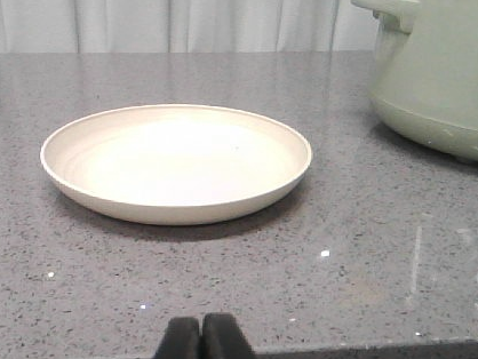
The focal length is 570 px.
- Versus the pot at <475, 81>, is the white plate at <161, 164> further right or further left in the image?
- Left.
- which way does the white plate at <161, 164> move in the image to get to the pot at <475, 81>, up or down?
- Up.
